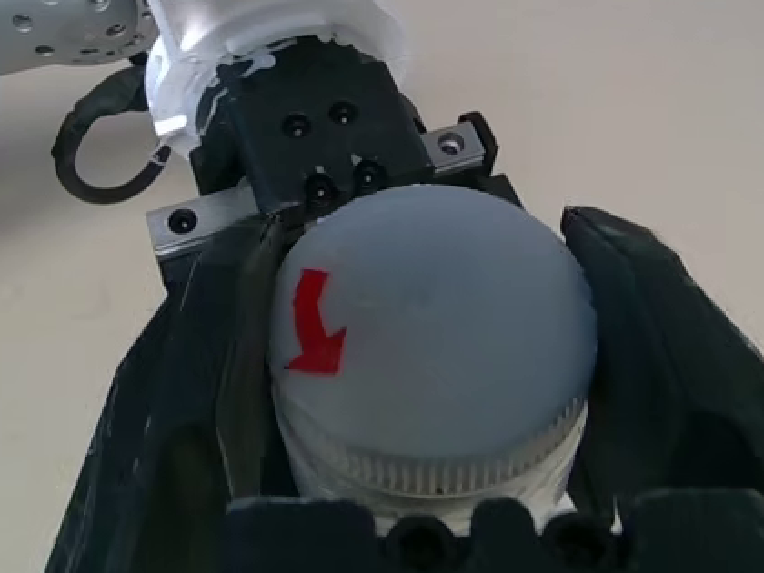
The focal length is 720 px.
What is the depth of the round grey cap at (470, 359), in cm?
10.3
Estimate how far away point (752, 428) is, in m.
0.075
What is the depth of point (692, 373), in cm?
8.1
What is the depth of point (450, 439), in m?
0.093
